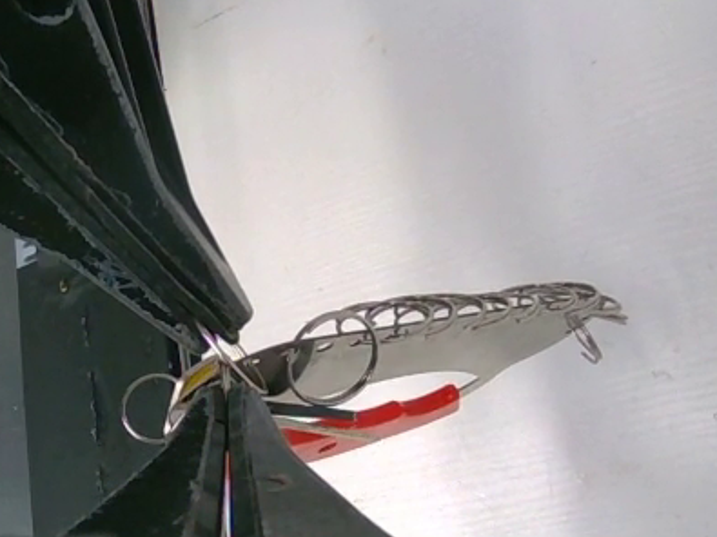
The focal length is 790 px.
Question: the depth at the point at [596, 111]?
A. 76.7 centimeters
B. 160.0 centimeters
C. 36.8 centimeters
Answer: C

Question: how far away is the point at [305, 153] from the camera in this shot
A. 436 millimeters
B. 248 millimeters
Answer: A

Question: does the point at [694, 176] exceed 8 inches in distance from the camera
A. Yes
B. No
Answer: A

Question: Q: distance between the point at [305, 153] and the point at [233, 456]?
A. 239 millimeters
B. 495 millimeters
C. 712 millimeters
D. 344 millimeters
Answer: D

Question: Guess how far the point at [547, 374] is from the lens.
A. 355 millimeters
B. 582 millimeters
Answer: A

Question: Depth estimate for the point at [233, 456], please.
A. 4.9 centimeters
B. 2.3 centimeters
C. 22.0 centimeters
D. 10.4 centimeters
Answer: D

